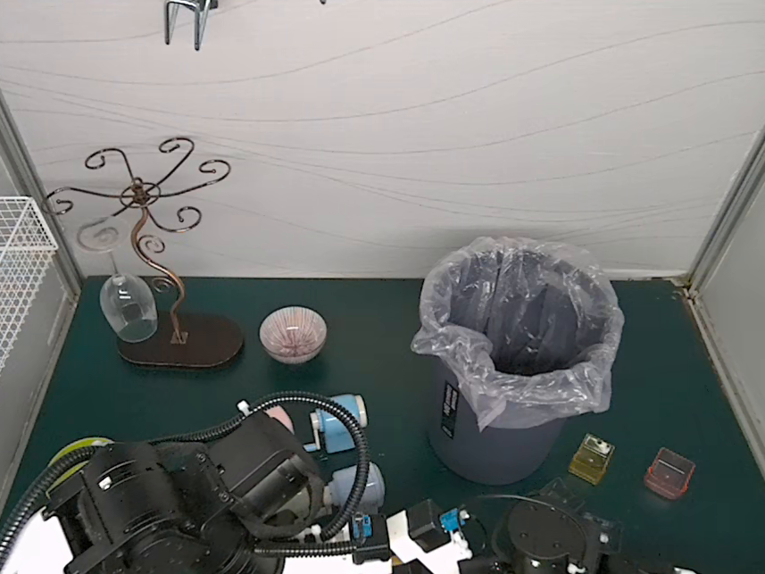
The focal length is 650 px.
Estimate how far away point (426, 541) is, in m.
0.547
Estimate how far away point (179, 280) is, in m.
1.025
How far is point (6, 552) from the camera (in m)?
0.397
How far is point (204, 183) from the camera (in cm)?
90.4
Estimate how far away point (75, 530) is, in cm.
40.3
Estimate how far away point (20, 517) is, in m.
0.403
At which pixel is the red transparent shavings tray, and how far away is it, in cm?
(669, 475), 97.5 cm
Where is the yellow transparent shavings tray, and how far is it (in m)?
(592, 458), 0.995 m
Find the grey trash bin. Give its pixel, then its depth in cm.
(500, 454), 98.0 cm
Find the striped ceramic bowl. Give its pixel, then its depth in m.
(292, 334), 1.135 m
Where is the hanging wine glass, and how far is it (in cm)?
(128, 306), 91.4 cm
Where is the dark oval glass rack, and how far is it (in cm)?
(212, 342), 113.3 cm
